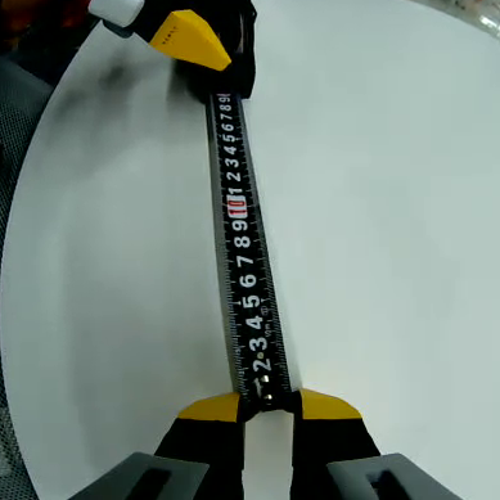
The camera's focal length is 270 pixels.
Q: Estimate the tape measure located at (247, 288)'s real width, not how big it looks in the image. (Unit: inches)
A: 0.9 inches
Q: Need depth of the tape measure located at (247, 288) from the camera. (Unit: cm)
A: 12.2 centimetres
